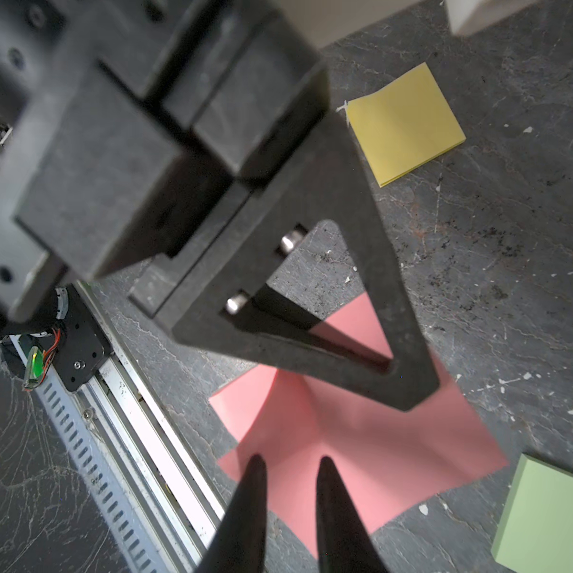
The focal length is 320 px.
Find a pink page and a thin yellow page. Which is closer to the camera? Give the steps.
Pink page: pixel (405, 456), depth ≈ 11.0 cm
Thin yellow page: pixel (402, 120), depth ≈ 28.5 cm
Comparison: 11.0 < 28.5
Closer to the camera: pink page
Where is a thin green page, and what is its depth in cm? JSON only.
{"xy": [570, 528], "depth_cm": 23.2}
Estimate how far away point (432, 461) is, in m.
0.110
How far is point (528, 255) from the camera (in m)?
0.256
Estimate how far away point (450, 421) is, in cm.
10.6
